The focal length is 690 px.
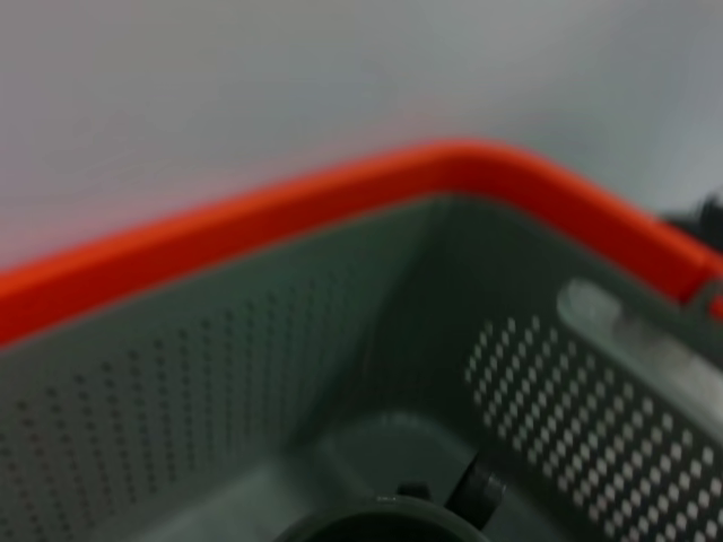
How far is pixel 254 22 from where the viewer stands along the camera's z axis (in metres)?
0.213

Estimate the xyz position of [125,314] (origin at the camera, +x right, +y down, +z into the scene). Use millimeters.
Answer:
(-81, 14, 244)

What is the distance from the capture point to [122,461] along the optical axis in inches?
11.86

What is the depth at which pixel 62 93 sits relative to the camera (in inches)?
7.46

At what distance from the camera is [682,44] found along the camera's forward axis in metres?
0.408

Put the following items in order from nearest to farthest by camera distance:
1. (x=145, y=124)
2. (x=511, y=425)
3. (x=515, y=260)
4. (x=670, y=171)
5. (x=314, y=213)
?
(x=145, y=124), (x=314, y=213), (x=515, y=260), (x=511, y=425), (x=670, y=171)

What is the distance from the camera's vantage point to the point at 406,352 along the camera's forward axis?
0.379 meters

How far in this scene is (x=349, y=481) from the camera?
0.387m

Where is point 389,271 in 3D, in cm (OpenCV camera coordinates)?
(1.7, -0.2, 33.1)

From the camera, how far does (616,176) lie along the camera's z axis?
18.87 inches

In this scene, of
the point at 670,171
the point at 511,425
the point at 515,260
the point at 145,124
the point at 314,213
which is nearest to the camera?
the point at 145,124

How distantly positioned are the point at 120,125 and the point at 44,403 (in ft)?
0.350

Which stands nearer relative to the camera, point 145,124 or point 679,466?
point 145,124

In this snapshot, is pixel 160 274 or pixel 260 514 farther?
pixel 260 514

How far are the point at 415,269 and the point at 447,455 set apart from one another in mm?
130

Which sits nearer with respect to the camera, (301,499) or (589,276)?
(589,276)

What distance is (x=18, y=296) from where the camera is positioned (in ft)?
0.697

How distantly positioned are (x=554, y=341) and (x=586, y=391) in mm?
27

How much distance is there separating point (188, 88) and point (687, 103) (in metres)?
0.384

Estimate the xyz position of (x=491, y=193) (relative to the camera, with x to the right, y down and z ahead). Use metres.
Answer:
(0.062, -0.037, 0.310)

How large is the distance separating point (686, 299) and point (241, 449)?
0.732 ft

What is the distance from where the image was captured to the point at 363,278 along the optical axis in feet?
1.055

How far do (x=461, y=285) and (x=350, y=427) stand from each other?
0.404ft
